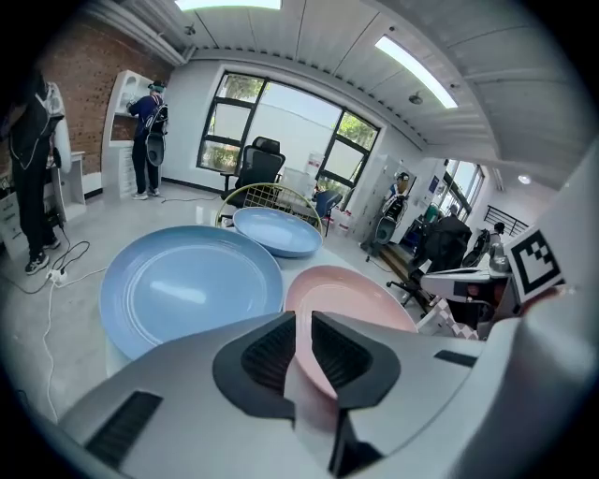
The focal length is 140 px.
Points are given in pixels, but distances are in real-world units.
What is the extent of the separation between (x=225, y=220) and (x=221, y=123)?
2249mm

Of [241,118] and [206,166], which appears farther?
[206,166]

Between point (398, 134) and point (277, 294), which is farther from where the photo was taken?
point (398, 134)

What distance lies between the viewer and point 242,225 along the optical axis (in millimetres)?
348

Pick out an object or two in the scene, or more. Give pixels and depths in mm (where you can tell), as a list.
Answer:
- brick wall (123, 128)
- pink plate (351, 295): 275 mm

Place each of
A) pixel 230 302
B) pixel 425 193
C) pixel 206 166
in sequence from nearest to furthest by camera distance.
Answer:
pixel 230 302 → pixel 206 166 → pixel 425 193

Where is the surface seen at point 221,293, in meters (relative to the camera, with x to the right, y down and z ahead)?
(-0.119, 0.076, 0.188)

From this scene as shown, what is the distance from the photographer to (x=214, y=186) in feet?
8.119

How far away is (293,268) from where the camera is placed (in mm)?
299

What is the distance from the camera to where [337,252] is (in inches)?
82.54

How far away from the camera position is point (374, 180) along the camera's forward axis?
2.405 m

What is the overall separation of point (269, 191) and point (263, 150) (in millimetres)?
511

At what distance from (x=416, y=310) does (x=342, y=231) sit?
1.831 m

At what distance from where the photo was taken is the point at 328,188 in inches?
118.73

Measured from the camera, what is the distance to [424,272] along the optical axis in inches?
49.29

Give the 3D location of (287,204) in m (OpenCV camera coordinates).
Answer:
(-0.192, -0.529, 1.936)

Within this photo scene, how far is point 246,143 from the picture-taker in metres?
2.382

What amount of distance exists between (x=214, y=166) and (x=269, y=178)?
6.150 feet
